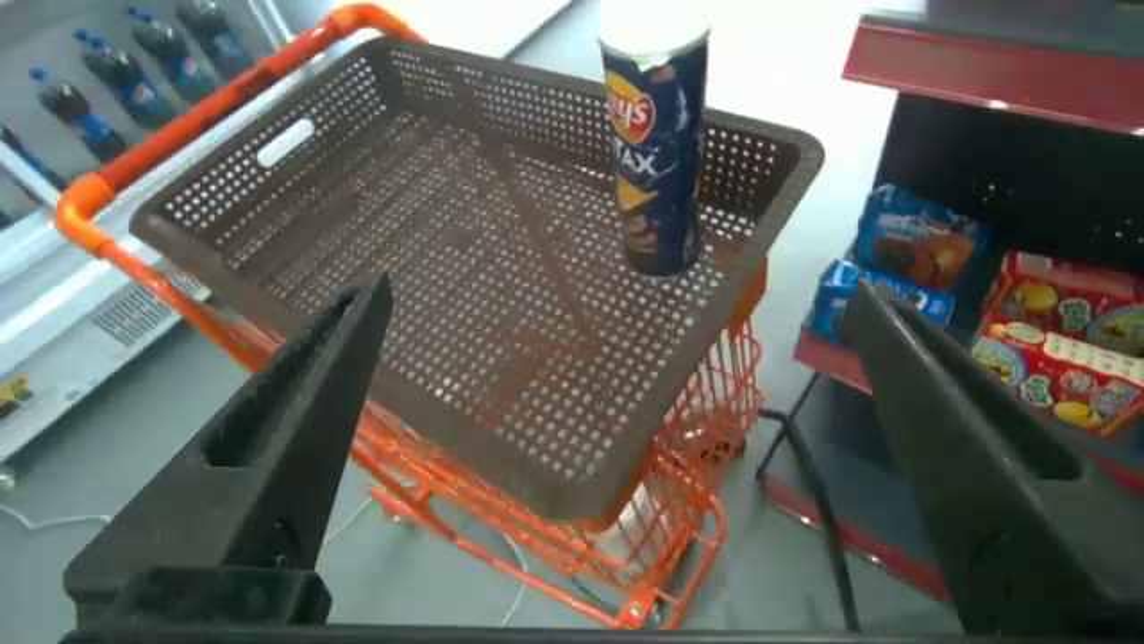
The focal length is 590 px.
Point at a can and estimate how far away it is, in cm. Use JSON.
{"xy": [656, 152], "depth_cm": 39.4}
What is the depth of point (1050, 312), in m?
0.672
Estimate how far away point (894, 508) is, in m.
1.005
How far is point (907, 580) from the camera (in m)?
1.002
